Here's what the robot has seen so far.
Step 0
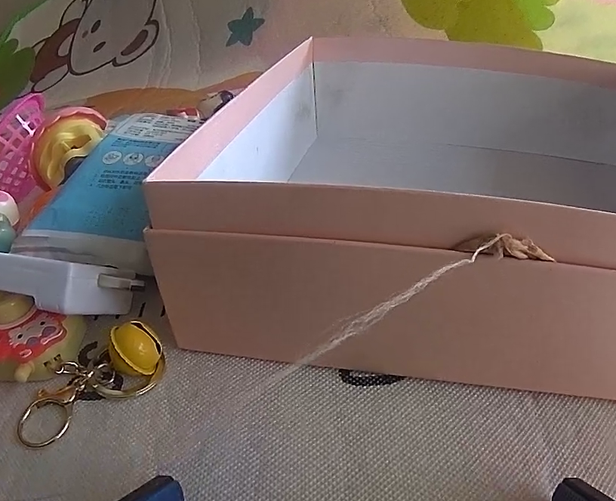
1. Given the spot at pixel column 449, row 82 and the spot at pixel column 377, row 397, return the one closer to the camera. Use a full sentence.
Of the spot at pixel column 449, row 82 and the spot at pixel column 377, row 397, the lower depth value goes to the spot at pixel column 377, row 397.
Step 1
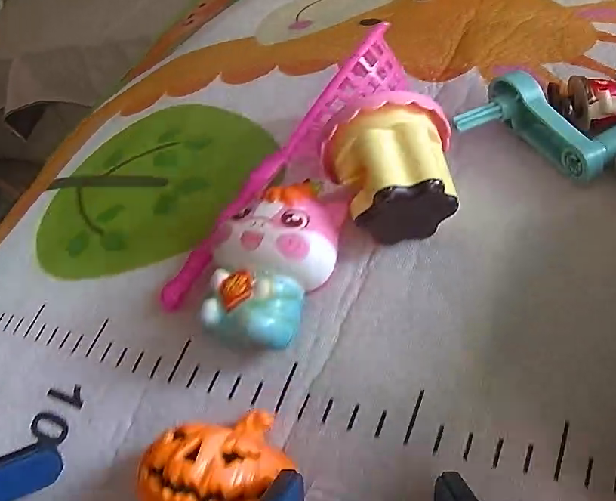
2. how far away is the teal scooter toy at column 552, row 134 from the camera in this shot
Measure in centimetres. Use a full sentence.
The camera is separated from the teal scooter toy at column 552, row 134 by 22.7 centimeters.
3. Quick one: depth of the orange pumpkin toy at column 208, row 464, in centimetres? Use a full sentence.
In this image, the depth of the orange pumpkin toy at column 208, row 464 is roughly 15.8 centimeters.
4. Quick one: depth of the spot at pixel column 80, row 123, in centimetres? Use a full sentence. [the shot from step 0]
The scene depth at the spot at pixel column 80, row 123 is 30.4 centimeters.
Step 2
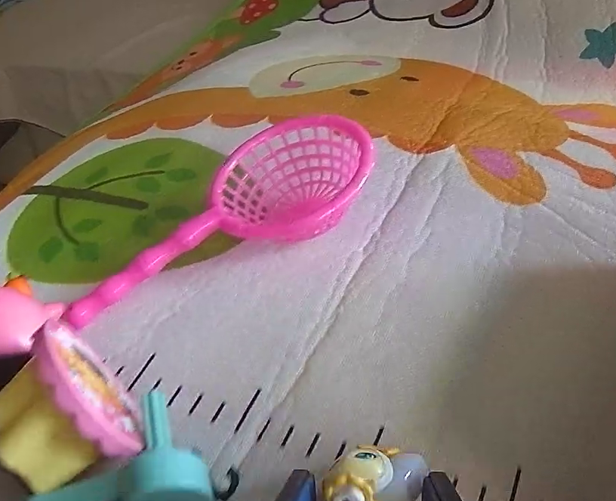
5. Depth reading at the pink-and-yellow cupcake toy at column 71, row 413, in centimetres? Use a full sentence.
As far as I can tell, the pink-and-yellow cupcake toy at column 71, row 413 is 15.4 centimeters from the camera.
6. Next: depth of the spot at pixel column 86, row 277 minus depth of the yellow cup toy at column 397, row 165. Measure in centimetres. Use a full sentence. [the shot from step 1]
From the viewpoint, the spot at pixel column 86, row 277 is farther than the yellow cup toy at column 397, row 165 by approximately 7.2 centimeters.
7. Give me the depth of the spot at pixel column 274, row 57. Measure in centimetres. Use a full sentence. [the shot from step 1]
Measured from the camera, the spot at pixel column 274, row 57 is 36.4 centimeters away.
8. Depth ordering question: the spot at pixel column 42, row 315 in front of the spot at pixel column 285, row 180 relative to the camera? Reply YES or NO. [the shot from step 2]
YES.
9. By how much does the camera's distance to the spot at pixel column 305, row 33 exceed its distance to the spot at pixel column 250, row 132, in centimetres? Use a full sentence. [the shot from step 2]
The camera's distance to the spot at pixel column 305, row 33 is greater than its distance to the spot at pixel column 250, row 132 by 26.2 centimeters.
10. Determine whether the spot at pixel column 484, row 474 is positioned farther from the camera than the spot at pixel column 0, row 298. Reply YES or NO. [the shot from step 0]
NO.
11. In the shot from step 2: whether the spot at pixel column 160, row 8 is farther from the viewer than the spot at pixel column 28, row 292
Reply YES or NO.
YES.
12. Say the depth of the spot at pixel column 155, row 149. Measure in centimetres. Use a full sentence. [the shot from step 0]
Looking through the camera, the spot at pixel column 155, row 149 is about 24.7 centimeters away.
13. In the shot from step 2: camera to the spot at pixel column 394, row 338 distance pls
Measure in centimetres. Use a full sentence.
As far as I can tell, the spot at pixel column 394, row 338 is 22.3 centimeters from the camera.
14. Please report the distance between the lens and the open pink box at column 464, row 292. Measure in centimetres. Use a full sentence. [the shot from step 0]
The image puts the open pink box at column 464, row 292 at a depth of 15.6 centimeters.
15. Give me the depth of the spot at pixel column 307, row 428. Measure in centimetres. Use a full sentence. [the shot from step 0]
The distance from the camera to the spot at pixel column 307, row 428 is 16.9 centimeters.
